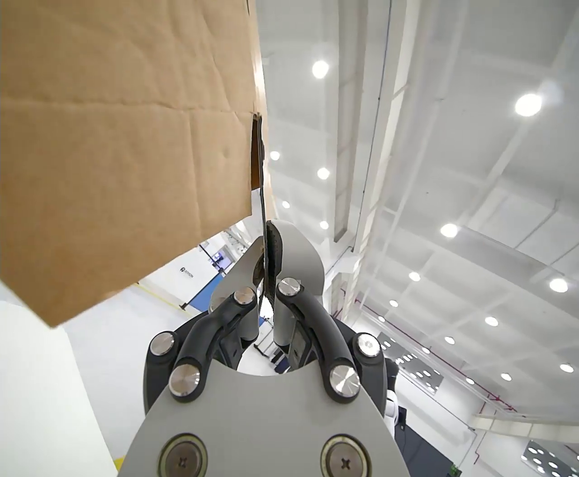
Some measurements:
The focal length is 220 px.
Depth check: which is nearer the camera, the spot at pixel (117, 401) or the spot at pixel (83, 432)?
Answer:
the spot at pixel (83, 432)
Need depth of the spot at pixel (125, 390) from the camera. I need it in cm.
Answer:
151 cm
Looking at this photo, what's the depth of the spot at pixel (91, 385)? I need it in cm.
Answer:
131 cm
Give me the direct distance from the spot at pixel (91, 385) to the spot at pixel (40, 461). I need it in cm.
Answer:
150 cm
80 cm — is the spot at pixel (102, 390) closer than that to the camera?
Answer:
no
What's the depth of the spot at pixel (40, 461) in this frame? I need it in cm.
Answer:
23 cm
